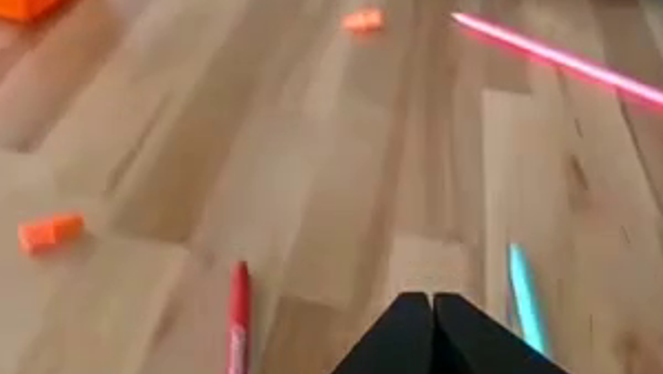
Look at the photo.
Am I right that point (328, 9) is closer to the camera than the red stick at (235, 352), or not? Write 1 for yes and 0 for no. 0
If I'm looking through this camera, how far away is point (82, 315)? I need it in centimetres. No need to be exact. 29 centimetres
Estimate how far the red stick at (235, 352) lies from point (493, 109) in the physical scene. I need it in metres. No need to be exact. 0.23 metres
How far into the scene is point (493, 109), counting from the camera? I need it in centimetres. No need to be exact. 43 centimetres
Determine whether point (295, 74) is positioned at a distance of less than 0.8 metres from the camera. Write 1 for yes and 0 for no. 1
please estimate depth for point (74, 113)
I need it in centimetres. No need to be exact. 39 centimetres
